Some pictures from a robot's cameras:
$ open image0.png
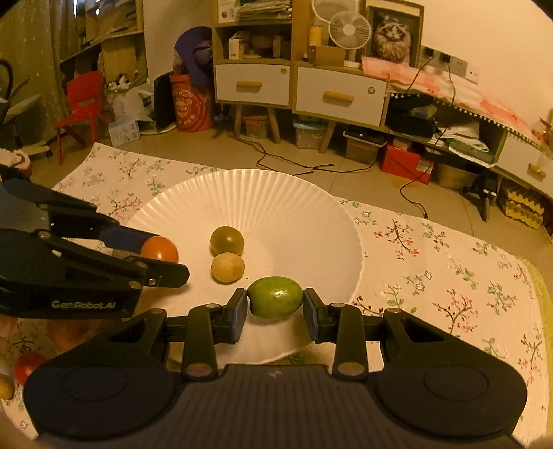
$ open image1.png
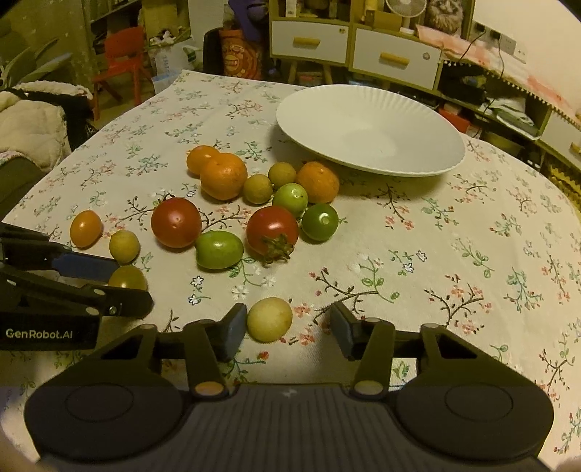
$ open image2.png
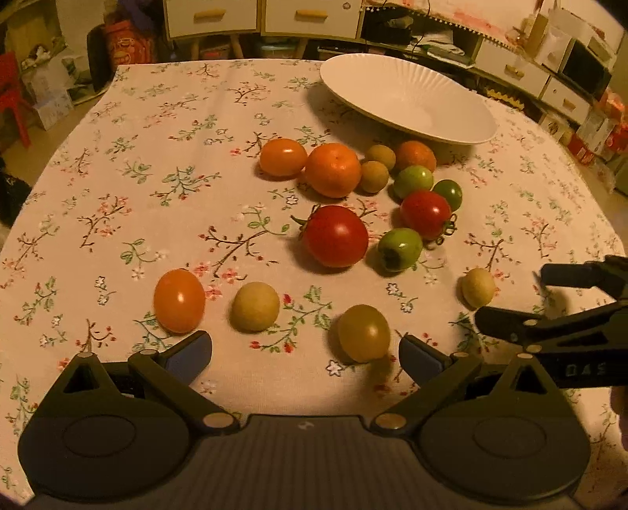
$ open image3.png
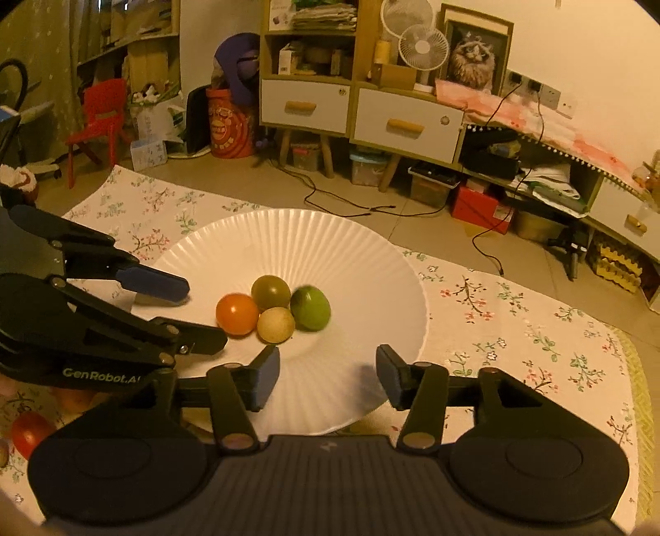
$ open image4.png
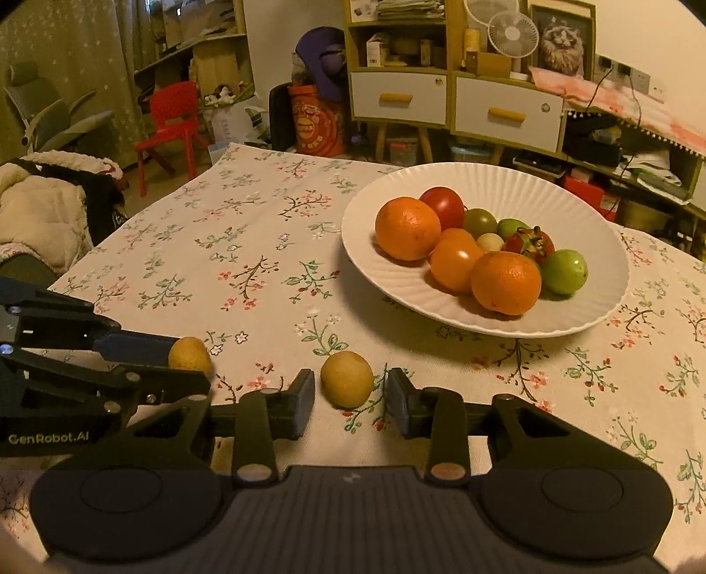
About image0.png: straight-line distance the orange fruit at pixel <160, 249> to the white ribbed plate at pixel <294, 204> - 11.0 centimeters
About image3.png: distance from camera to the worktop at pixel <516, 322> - 19.9 centimeters
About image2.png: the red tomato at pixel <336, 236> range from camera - 14.3 centimeters
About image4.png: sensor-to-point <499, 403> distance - 8.0 centimeters
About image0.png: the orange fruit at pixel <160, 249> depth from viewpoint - 14.6 centimeters
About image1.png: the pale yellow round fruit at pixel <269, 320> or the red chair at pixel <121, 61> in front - The pale yellow round fruit
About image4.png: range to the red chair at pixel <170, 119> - 106.6 centimeters
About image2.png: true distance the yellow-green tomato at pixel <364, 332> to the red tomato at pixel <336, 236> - 4.9 centimeters
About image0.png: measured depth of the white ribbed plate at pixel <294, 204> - 20.6 centimeters
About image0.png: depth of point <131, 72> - 98.2 centimeters
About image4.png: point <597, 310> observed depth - 11.4 centimeters
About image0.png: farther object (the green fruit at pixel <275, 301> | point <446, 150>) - Point <446, 150>
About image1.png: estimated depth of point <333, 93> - 25.2 centimeters
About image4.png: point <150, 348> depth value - 13.2 centimeters
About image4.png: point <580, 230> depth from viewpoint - 17.2 centimeters
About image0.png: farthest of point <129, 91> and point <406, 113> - Point <129, 91>
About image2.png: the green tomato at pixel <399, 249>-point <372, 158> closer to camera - The green tomato at pixel <399, 249>
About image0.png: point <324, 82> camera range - 71.1 centimeters
